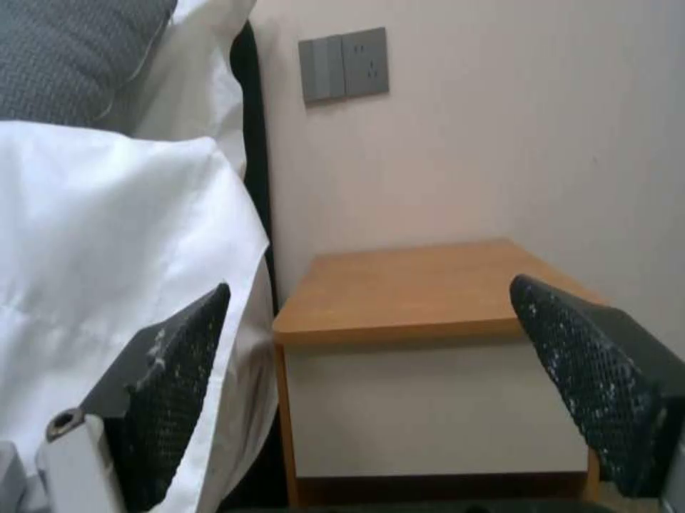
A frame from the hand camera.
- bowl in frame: no
- the point at (x=446, y=97) depth: 68 cm
- the table near (x=414, y=289) observed depth: 51 cm
- the point at (x=279, y=29) observed depth: 69 cm
